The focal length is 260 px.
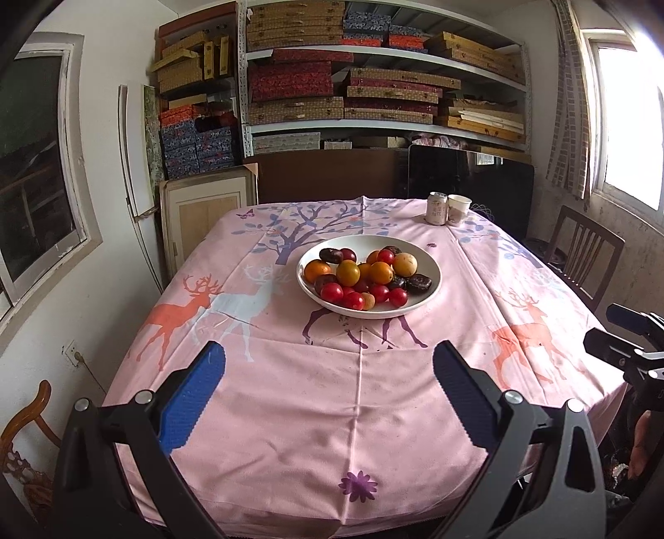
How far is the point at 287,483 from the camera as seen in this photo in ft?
0.56

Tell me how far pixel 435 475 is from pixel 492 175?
65.51 inches

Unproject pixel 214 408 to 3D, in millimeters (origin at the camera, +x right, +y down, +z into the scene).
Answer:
(-131, 156, 244)

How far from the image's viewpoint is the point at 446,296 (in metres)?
0.42

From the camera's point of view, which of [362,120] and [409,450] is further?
[362,120]

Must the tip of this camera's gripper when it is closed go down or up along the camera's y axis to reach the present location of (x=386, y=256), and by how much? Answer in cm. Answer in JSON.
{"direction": "up", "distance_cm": 6.3}

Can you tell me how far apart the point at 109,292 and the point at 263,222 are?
3.261ft

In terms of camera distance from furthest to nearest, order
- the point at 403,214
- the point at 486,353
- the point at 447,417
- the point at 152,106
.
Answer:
the point at 152,106, the point at 403,214, the point at 486,353, the point at 447,417

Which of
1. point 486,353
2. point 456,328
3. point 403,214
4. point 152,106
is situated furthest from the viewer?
point 152,106

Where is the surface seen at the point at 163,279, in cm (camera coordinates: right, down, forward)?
(-112.6, 4.4, 148.4)

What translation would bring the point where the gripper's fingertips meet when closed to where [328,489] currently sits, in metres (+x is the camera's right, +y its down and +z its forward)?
(0.000, 0.158, 0.036)

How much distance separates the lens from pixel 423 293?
0.41 metres

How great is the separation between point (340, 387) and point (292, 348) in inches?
3.57

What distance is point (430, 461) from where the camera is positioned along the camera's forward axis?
183 mm

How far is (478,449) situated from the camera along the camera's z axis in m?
0.18

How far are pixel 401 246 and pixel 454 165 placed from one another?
1.11 meters

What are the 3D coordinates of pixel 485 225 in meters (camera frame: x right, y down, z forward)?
(0.492, -0.149, 0.684)

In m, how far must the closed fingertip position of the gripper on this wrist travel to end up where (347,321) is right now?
0.25

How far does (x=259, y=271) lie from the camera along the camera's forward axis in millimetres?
504

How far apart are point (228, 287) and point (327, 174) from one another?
1.12 metres

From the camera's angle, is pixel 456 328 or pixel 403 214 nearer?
pixel 456 328

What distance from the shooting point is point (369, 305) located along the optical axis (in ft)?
1.26

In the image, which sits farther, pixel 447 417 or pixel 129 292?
pixel 129 292

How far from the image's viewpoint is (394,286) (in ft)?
1.35

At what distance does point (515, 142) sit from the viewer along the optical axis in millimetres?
1238

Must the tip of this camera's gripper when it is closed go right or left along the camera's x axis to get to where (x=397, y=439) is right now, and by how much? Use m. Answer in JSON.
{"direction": "right", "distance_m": 0.070}

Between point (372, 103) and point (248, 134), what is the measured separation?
0.74 metres
